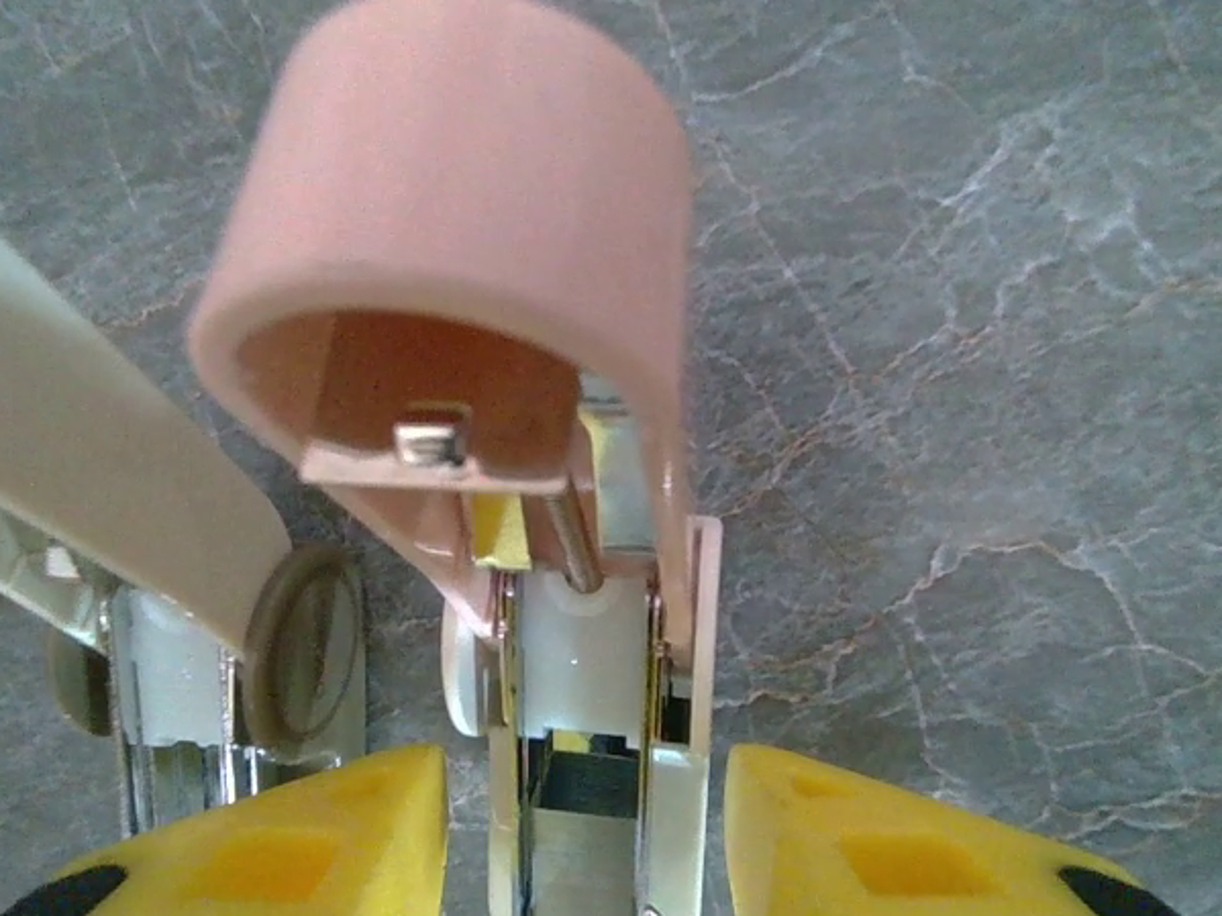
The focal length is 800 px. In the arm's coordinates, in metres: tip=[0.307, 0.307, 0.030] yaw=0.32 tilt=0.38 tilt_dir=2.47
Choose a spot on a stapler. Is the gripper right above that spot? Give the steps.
Stapler: at (578, 676)
Going straight down, the gripper lands at: (588, 782)
Error right in the picture: about 0.000 m
Error up in the picture: about 0.016 m
Picture right, in the arm's axes = (cos(yaw), sin(yaw)) = (cos(0.32), sin(0.32)) = (0.949, 0.315)
Picture up, in the arm's axes = (-sin(yaw), cos(yaw)) = (-0.315, 0.949)
Move = error right * picture right + error up * picture up = 0.000 * (0.949, 0.315) + 0.016 * (-0.315, 0.949) = (-0.005, 0.015) m
Target = tip + move = (0.307, 0.307) + (-0.005, 0.015) = (0.302, 0.322) m
Length of the move = sqrt((-0.005)^2 + 0.015^2) = 0.016 m
Lined up (within 0.02 m)? 0.016 < 0.02, so yes
